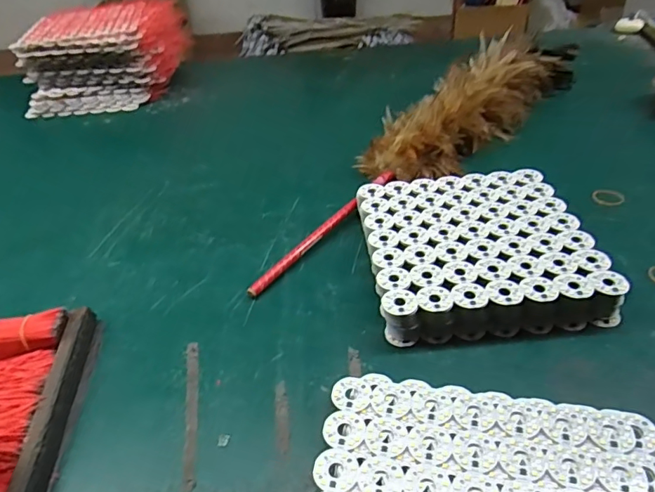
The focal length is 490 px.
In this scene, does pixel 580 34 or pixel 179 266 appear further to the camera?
pixel 580 34

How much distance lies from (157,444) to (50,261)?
0.310 m

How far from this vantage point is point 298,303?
49.4 centimetres

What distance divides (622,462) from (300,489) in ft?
0.718

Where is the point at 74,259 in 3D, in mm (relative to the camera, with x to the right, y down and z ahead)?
(-299, 16, 579)

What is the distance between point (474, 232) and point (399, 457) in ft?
0.811

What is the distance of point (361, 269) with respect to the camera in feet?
1.726

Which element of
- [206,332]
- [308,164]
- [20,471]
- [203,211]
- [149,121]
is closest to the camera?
[20,471]

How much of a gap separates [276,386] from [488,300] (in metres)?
0.198

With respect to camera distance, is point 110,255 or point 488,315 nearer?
point 488,315

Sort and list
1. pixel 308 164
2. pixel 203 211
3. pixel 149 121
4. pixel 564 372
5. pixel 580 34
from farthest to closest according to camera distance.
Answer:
pixel 580 34, pixel 149 121, pixel 308 164, pixel 203 211, pixel 564 372

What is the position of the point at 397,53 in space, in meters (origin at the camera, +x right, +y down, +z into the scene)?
(0.155, -0.427, 1.094)

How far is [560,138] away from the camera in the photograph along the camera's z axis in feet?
3.229

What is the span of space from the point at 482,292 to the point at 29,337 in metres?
0.410

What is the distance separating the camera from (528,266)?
1.501ft

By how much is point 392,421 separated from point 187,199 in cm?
42.6

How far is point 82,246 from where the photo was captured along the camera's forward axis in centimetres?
59.9

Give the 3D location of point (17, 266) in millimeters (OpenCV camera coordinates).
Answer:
(-367, 25, 583)

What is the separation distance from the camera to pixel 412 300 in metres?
0.432

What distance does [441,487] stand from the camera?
32.5 cm

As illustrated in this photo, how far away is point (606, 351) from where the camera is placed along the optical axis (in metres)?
0.424

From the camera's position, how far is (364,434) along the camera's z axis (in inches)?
14.06
